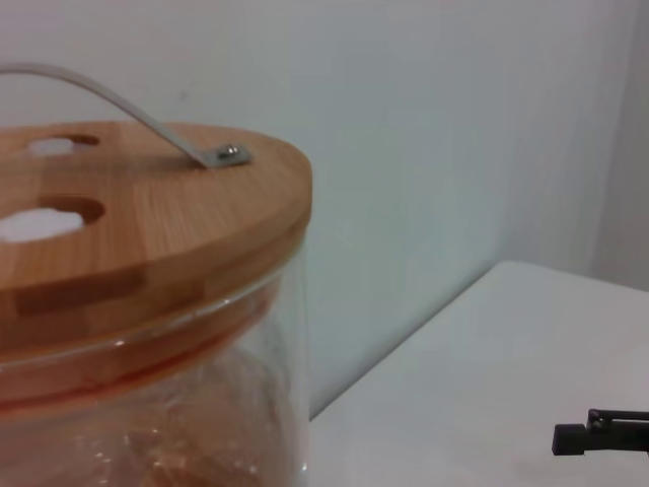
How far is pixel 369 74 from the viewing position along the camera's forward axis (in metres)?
0.506

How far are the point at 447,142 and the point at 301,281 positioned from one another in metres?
0.248

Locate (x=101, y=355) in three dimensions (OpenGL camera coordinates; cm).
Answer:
(-4.8, -2.4, -13.7)

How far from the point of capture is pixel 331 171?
19.59 inches

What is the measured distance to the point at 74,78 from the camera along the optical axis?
1.005ft

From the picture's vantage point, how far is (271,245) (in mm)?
152

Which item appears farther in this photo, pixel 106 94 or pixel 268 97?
pixel 268 97

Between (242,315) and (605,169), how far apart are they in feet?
3.847

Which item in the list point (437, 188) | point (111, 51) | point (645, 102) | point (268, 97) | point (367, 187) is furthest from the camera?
point (645, 102)

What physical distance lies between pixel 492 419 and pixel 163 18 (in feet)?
1.390

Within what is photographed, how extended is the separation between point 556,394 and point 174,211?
523mm

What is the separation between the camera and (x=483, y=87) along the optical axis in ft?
2.227

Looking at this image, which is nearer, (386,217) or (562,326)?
(386,217)

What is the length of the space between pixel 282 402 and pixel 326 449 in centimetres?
5.3

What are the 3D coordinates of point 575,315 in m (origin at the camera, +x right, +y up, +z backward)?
(0.299, -0.081, -0.723)

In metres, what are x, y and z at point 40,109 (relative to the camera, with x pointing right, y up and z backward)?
(-0.133, 0.065, -0.299)

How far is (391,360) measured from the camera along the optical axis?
63.5cm

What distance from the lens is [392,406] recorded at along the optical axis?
0.566 meters

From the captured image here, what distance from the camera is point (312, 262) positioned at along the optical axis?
506 millimetres

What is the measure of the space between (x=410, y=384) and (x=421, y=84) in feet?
0.932

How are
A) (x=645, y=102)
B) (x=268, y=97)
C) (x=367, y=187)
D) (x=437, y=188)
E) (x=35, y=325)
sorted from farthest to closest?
(x=645, y=102) > (x=437, y=188) > (x=367, y=187) > (x=268, y=97) > (x=35, y=325)

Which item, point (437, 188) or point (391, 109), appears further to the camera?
point (437, 188)

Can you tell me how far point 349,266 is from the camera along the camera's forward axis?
1.814 feet
